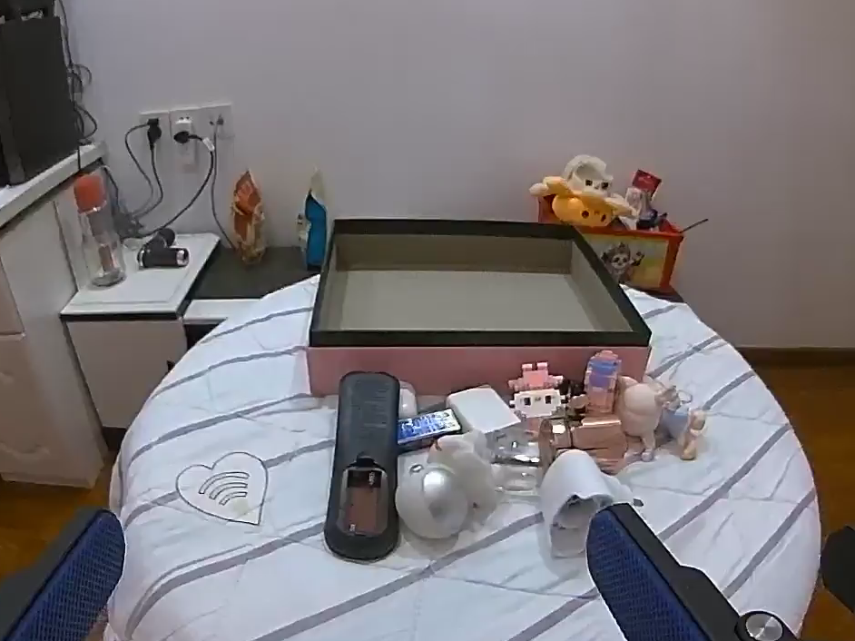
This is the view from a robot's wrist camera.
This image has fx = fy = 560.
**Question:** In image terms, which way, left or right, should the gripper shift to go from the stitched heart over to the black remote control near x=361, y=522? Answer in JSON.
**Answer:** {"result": "right"}

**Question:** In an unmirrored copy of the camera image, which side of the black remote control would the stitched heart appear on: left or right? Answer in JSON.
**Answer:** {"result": "left"}

